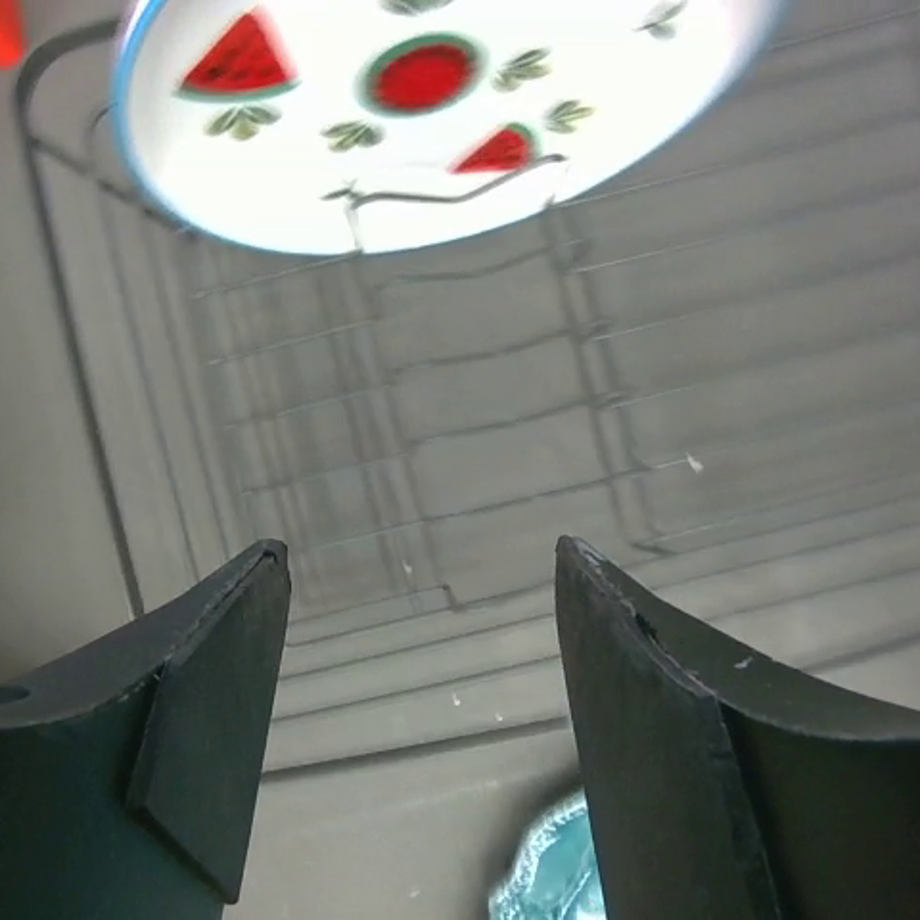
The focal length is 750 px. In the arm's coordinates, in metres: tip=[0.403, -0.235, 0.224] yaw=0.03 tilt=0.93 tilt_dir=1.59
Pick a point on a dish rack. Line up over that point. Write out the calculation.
Dish rack: pixel (731, 368)
Where the gripper would land: (419, 527)
Error right in the image ~ 0.145 m
Error up in the image ~ 0.074 m
Image right, in the arm's axes = (cos(yaw), sin(yaw)) = (cos(0.03), sin(0.03)) = (1.000, 0.030)
Image up, in the arm's axes = (-sin(yaw), cos(yaw)) = (-0.030, 1.000)
Move = error right * image right + error up * image up = 0.145 * (1.000, 0.030) + 0.074 * (-0.030, 1.000) = (0.143, 0.078) m
New position = tip + move = (0.403, -0.235) + (0.143, 0.078) = (0.546, -0.157) m
Length of the move = sqrt(0.143**2 + 0.078**2) = 0.163 m
Lined up before the move (within 0.02 m)? 0.163 >= 0.02, so no
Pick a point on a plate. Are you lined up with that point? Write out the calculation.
Plate: pixel (271, 115)
Where the gripper would land: (419, 527)
Error right in the image ~ -0.047 m
Error up in the image ~ 0.137 m
Image right, in the arm's axes = (cos(yaw), sin(yaw)) = (cos(0.03), sin(0.03)) = (1.000, 0.030)
Image up, in the arm's axes = (-sin(yaw), cos(yaw)) = (-0.030, 1.000)
Move = error right * image right + error up * image up = -0.047 * (1.000, 0.030) + 0.137 * (-0.030, 1.000) = (-0.051, 0.136) m
New position = tip + move = (0.403, -0.235) + (-0.051, 0.136) = (0.352, -0.099) m
Length of the move = sqrt((-0.051)**2 + 0.136**2) = 0.145 m
Lined up (within 0.02 m)? 0.145 >= 0.02, so no
